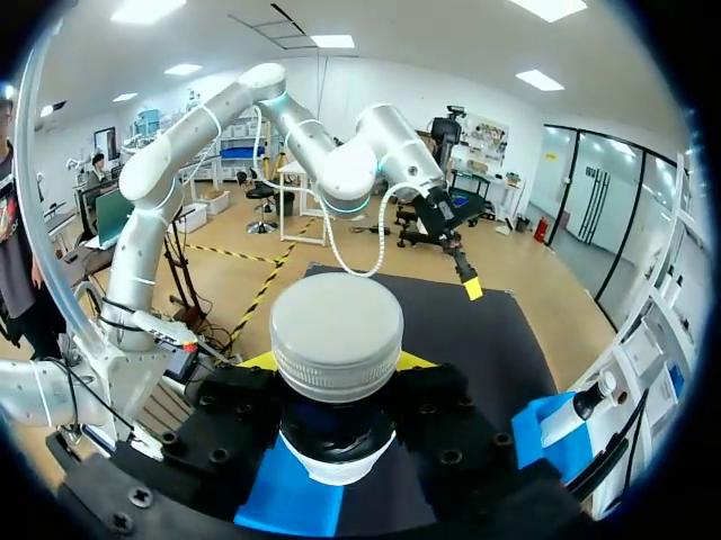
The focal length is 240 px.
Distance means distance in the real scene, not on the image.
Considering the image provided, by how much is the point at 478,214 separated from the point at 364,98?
408.1 centimetres

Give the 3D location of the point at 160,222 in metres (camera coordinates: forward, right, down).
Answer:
(0.401, -0.411, -0.091)

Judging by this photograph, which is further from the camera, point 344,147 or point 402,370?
point 344,147

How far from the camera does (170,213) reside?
42.3 centimetres

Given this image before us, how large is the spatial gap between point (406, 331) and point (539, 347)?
1.341 ft

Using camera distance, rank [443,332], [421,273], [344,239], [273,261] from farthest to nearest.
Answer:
[344,239], [421,273], [273,261], [443,332]

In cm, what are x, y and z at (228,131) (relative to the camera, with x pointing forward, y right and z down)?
(336.1, -210.7, -234.6)

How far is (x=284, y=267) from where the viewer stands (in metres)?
1.94

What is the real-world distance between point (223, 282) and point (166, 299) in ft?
1.63

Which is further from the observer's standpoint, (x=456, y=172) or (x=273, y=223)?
(x=456, y=172)

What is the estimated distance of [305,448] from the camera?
0.263 ft

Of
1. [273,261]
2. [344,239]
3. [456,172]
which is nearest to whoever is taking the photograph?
[273,261]

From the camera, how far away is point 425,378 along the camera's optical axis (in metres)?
0.08

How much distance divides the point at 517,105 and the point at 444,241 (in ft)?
16.19

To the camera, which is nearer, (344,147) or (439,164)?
(344,147)

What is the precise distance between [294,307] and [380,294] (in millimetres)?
31

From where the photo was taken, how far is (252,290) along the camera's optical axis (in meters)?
1.65

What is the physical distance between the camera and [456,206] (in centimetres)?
34.8

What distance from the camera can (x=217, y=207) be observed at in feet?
8.78

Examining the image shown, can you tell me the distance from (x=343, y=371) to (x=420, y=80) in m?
4.54

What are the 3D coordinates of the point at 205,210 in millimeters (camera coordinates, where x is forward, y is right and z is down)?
(2394, -1658, -615)

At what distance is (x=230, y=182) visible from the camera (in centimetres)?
387.0

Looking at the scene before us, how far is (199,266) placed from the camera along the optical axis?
70.57 inches
